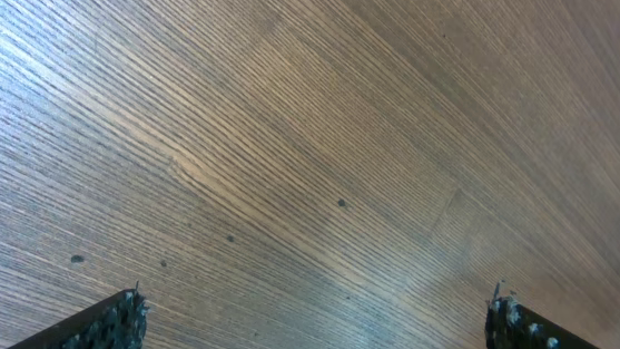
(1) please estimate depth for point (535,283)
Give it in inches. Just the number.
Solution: 11.6
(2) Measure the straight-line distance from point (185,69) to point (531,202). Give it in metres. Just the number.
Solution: 0.275
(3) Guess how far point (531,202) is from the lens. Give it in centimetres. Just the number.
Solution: 28.7
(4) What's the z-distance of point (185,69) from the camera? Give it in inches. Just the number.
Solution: 7.0
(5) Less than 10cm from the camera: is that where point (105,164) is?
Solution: no
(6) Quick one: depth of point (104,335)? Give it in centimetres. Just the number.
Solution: 7.9
